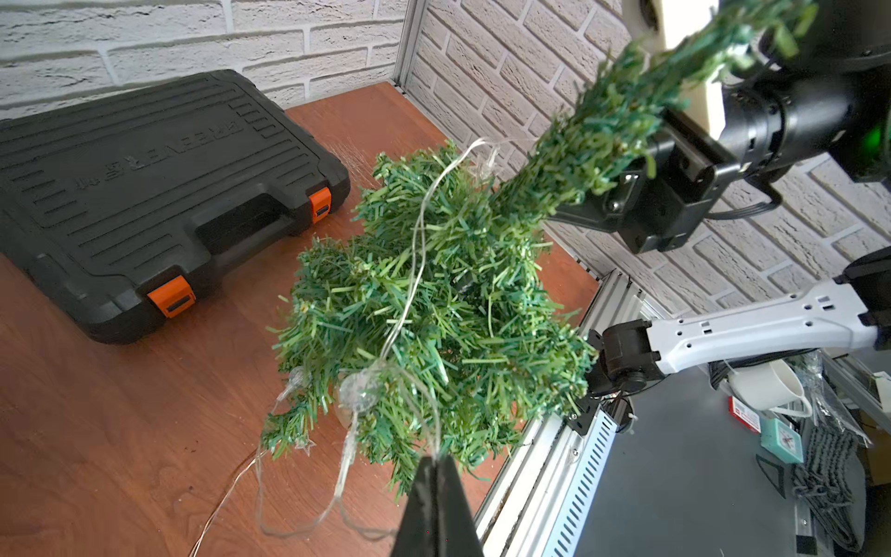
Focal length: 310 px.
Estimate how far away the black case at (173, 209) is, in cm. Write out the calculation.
Actual size ~ 28.6 cm
Edges: (100, 99), (220, 278)
Size in pixels = sqrt((220 - 100)**2 + (278 - 99)**2) = 216 px
Depth = focal length * actual size / size in pixels = 310 * 28.6 / 216 = 41.0 cm
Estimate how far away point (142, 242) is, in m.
0.35
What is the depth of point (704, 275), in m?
0.65
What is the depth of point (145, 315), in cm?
33.8
